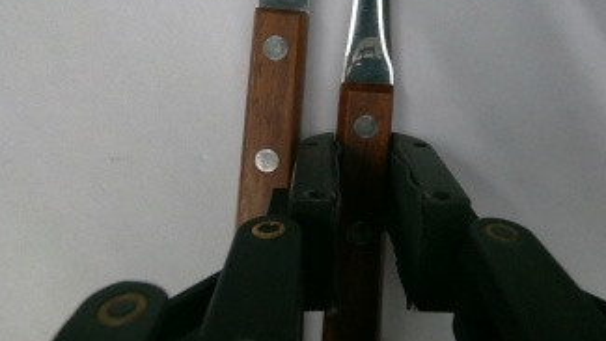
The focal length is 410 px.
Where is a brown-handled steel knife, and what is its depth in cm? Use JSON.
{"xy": [273, 122], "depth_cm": 9.7}
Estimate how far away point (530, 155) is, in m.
0.10
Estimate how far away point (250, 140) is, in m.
0.10
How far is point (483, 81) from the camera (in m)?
0.10
